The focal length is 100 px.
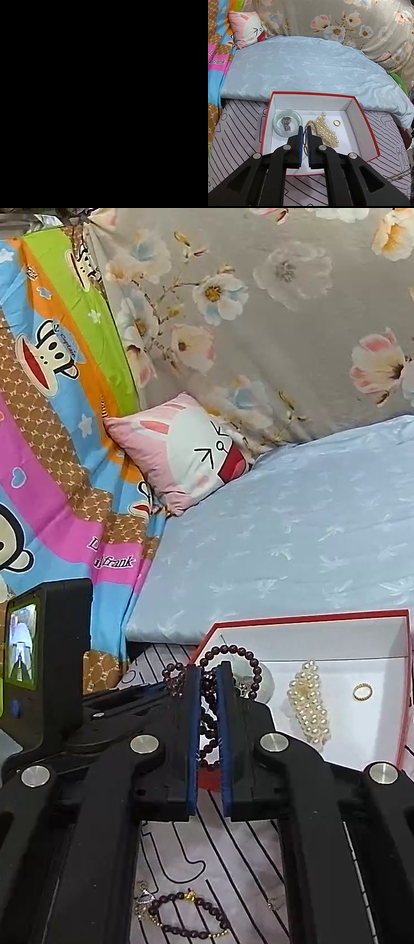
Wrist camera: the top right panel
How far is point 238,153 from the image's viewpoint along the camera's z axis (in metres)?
0.151

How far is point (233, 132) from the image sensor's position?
0.181 metres

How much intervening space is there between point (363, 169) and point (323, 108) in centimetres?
23.7

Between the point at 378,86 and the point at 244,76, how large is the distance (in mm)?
631

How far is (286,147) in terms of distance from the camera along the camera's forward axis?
7.8cm

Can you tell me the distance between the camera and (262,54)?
1.399 feet

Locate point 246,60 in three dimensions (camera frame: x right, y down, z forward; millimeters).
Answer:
(-305, -207, 363)

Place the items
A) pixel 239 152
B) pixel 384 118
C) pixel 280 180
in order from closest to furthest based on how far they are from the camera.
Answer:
1. pixel 280 180
2. pixel 239 152
3. pixel 384 118

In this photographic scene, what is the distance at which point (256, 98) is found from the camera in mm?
245

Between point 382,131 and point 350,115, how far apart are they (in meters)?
0.151

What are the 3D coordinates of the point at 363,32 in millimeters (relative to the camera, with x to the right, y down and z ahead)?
(552, -709, 696)

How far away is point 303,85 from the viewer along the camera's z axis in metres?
0.306

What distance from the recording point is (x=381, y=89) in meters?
0.427

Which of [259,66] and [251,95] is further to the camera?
[259,66]

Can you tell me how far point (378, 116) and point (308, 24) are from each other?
0.902m

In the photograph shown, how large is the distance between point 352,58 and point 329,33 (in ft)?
1.240

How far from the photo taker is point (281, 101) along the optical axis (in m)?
0.246

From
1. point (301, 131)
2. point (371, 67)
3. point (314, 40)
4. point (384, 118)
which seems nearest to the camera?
point (301, 131)

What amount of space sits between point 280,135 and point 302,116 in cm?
8.1

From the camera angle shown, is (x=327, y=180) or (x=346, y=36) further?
(x=346, y=36)

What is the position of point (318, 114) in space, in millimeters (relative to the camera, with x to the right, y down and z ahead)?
(21, 32, 279)

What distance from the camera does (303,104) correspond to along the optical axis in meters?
0.263

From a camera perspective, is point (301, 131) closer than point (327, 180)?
No
